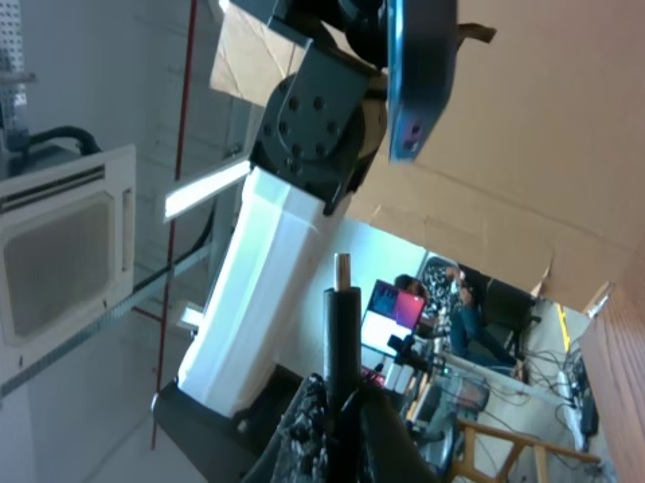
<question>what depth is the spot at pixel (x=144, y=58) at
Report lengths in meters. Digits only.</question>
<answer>3.51</answer>
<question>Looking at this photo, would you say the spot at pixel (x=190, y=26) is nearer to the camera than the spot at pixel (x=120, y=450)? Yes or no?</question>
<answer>Yes.</answer>
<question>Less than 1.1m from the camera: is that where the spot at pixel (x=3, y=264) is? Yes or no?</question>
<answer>No.</answer>
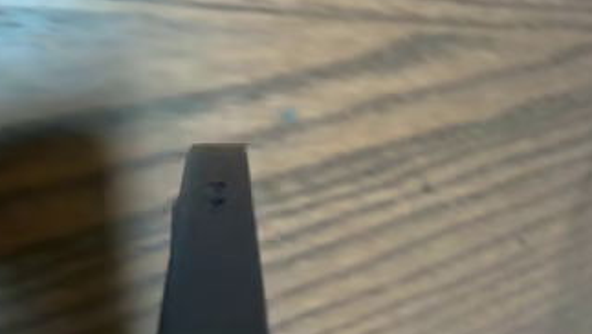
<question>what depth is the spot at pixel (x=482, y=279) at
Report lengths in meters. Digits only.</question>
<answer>0.20</answer>
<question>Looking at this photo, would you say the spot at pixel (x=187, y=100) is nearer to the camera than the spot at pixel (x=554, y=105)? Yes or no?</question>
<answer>Yes.</answer>
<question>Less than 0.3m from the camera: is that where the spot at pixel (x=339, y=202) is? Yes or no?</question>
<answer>Yes.</answer>
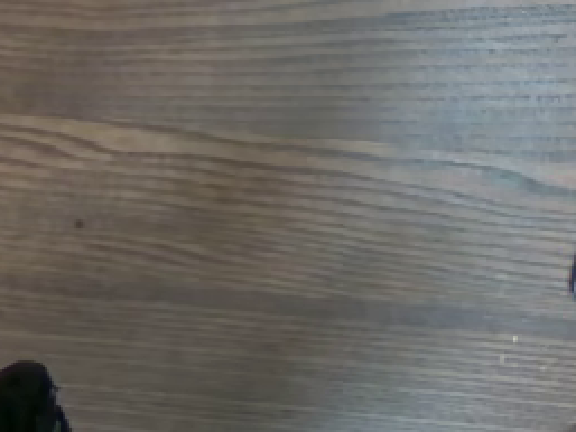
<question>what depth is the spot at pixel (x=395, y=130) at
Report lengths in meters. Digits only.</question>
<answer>0.33</answer>
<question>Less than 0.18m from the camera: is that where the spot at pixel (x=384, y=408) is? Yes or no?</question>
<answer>No.</answer>
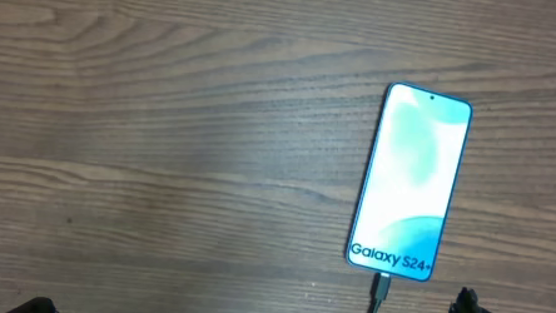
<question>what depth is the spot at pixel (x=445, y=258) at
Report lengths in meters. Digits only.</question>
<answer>0.35</answer>
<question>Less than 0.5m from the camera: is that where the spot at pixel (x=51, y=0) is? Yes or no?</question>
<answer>Yes.</answer>
